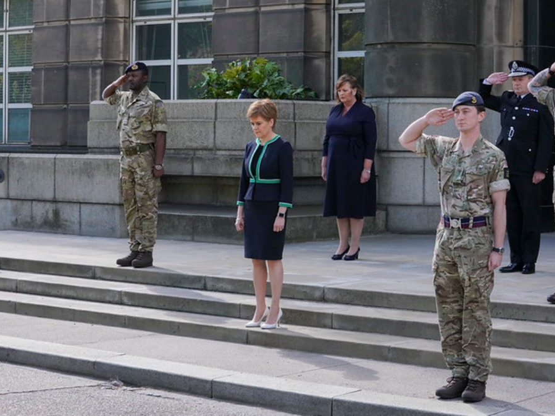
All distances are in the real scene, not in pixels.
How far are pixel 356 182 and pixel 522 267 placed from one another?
224cm

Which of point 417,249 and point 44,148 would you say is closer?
point 417,249

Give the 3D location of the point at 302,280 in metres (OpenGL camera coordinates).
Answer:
(0.23, -0.69, -11.02)

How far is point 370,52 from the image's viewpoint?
15.9 metres

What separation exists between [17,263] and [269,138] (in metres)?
4.61

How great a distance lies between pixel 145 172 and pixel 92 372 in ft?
12.8

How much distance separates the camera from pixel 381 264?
12374mm

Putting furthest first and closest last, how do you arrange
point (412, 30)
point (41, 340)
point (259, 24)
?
point (259, 24) > point (412, 30) > point (41, 340)

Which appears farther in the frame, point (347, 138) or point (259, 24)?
point (259, 24)

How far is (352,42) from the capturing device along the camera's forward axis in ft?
59.0

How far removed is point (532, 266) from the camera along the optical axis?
37.5 feet

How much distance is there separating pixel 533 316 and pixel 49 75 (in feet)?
45.1

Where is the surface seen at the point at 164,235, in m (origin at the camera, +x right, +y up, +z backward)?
(-1.47, -0.36, -15.07)

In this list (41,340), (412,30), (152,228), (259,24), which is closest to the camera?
(41,340)

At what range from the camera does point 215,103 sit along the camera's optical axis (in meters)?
14.9

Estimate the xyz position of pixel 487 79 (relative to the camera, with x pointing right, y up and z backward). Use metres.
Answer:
(1.70, 1.04, -9.50)

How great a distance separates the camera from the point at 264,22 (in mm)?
18109

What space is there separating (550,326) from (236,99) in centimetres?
725

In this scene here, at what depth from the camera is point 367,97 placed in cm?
1601

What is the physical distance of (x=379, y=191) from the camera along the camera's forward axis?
15677 mm

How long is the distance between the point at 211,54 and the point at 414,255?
25.6 ft

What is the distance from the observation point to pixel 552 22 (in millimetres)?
15886
